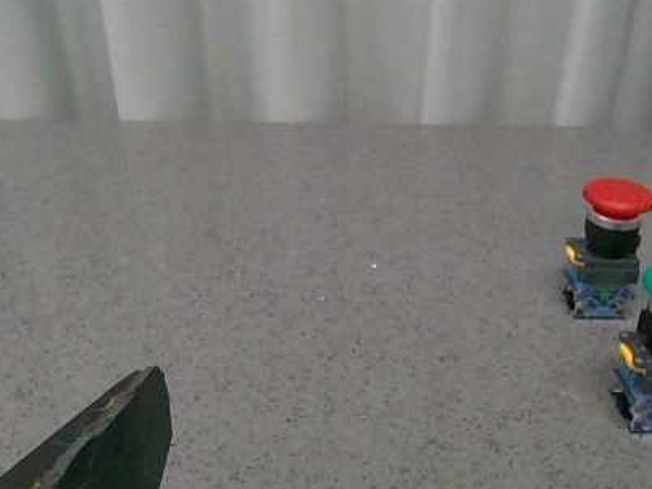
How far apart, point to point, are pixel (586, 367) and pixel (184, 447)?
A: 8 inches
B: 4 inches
A
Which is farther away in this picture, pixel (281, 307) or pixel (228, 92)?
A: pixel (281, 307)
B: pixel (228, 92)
B
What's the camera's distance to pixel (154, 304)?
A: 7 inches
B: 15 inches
B
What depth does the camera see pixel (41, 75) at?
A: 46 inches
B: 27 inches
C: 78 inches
B
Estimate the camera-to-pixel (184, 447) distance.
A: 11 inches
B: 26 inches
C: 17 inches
A
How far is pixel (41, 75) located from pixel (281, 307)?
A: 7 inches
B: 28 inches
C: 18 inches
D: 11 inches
C
